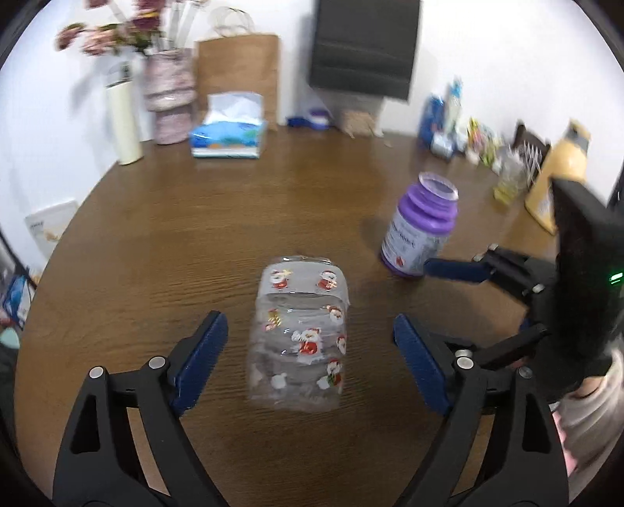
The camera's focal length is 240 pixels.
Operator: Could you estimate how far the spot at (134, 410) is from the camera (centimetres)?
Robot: Approx. 11.5 centimetres.
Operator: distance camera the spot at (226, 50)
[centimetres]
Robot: Approx. 39.4 centimetres.
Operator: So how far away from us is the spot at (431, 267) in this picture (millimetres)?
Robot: Approx. 185 millimetres.
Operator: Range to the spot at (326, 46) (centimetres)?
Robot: Approx. 39.5 centimetres.
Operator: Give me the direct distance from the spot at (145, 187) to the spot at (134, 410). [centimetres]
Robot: Approx. 34.6 centimetres.
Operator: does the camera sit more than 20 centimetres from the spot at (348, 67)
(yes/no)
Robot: Yes.
